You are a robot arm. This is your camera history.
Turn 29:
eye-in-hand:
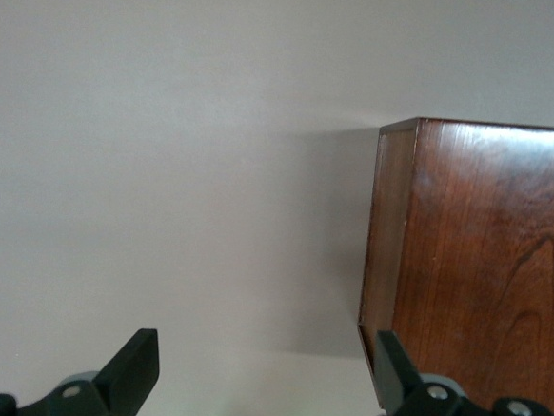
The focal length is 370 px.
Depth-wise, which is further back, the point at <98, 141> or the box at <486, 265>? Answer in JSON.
{"answer": "point at <98, 141>"}
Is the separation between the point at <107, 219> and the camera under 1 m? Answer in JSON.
{"answer": true}
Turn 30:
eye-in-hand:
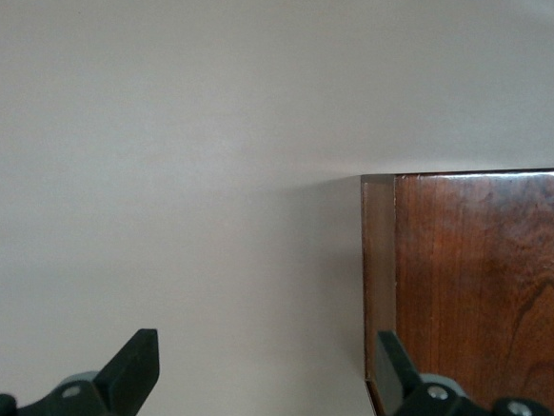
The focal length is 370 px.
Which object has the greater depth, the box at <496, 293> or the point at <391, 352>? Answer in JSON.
{"answer": "box at <496, 293>"}
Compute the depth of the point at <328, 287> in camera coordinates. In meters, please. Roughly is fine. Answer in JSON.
{"answer_m": 0.60}
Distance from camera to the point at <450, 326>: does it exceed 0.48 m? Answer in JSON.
{"answer": false}
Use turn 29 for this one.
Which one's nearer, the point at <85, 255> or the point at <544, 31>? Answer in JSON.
{"answer": "point at <544, 31>"}
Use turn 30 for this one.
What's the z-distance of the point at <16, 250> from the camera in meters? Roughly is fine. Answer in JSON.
{"answer_m": 0.63}
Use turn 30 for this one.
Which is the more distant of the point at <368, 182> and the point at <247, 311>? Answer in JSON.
{"answer": "point at <247, 311>"}
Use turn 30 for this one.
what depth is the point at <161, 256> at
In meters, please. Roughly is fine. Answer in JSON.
{"answer_m": 0.61}
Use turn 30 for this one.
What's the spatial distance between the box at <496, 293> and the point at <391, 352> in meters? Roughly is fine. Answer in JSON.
{"answer_m": 0.31}
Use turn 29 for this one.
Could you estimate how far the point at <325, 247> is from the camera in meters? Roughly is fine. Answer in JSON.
{"answer_m": 0.63}
